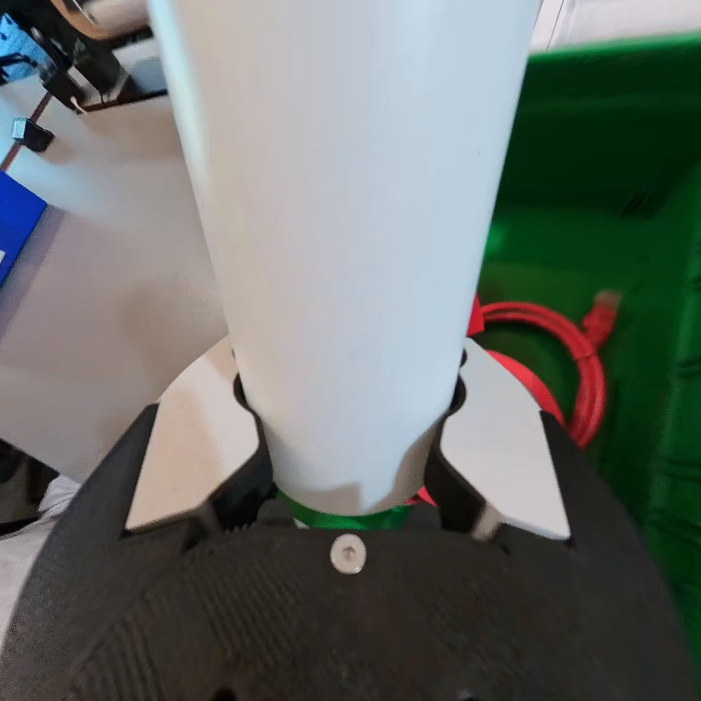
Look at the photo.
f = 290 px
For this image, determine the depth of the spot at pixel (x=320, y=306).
5.4 cm
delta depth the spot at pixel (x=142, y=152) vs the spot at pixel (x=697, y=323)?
33.3 cm
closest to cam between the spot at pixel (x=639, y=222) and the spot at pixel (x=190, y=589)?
the spot at pixel (x=190, y=589)
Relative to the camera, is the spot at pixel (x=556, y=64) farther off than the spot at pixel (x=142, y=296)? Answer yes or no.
no
